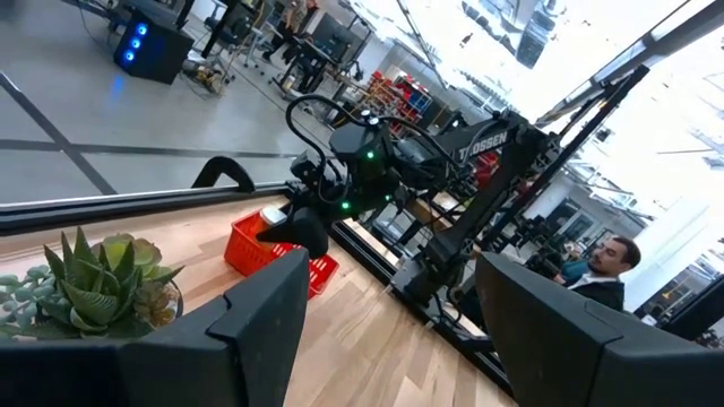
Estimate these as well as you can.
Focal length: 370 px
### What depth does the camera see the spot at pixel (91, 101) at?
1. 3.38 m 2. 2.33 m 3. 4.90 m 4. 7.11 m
2

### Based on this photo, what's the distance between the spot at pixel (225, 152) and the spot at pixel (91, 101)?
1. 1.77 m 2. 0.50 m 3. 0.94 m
3

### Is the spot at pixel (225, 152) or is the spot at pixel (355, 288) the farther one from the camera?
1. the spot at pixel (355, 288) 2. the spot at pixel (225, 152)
2

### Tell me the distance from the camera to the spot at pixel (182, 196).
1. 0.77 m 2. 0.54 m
2

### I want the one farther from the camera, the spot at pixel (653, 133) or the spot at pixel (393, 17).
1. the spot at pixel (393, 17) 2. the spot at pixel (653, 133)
1

